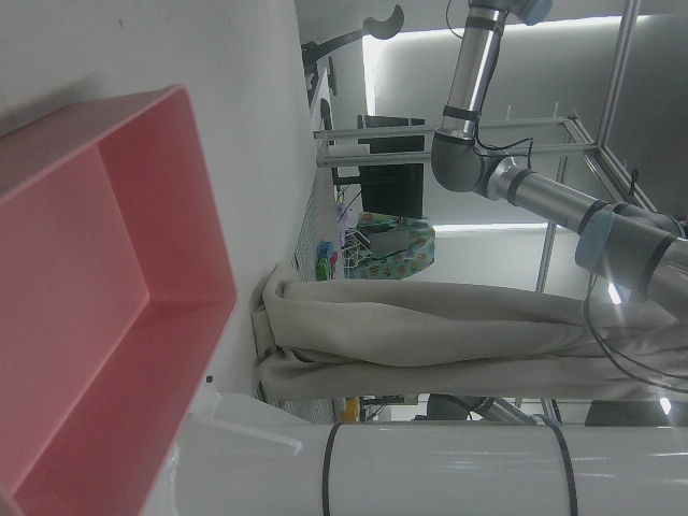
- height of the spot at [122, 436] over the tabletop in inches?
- 2.3 in
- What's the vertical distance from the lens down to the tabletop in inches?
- 11.4 in
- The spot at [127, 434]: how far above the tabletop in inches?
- 2.4 in
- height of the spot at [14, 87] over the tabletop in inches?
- 0.0 in
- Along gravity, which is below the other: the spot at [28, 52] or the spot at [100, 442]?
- the spot at [28, 52]
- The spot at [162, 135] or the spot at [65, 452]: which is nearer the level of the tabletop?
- the spot at [65, 452]
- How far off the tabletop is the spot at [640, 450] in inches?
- 21.2 in
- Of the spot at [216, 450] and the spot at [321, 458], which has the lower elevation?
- the spot at [216, 450]
